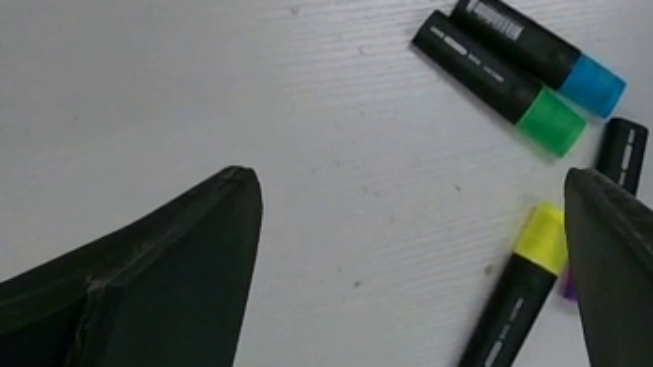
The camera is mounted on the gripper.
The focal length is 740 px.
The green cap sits 258mm from the gripper's fingertips.
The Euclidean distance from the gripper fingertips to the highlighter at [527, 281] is 250mm.
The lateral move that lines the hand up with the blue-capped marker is 39mm to the right.
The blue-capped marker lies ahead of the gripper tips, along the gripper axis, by 205mm.
